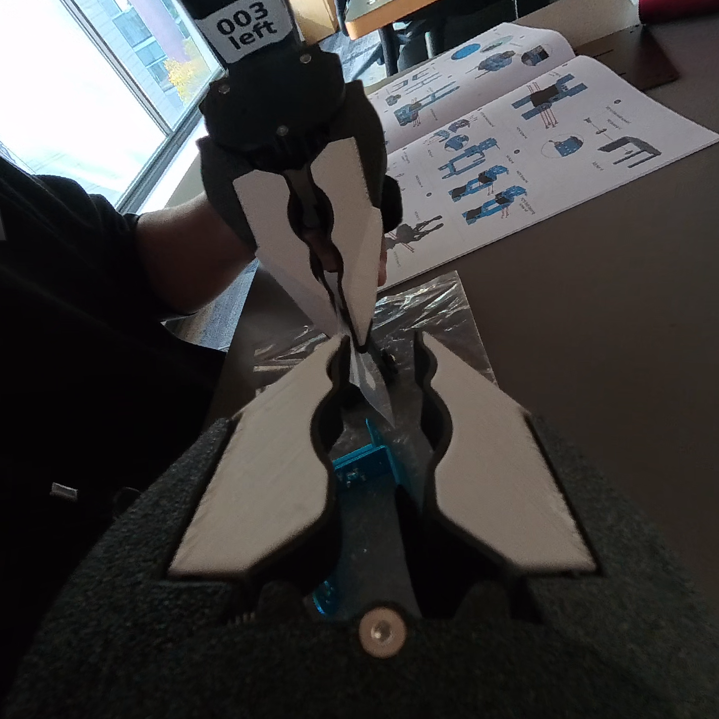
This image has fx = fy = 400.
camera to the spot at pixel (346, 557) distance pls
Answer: Maybe 20.8 cm.
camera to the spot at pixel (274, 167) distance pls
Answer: Maybe 21.0 cm.
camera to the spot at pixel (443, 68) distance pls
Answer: Maybe 53.0 cm.
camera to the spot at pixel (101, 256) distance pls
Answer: Maybe 36.3 cm.
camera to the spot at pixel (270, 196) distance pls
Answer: Maybe 19.4 cm.
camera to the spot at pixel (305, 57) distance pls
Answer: Maybe 20.7 cm.
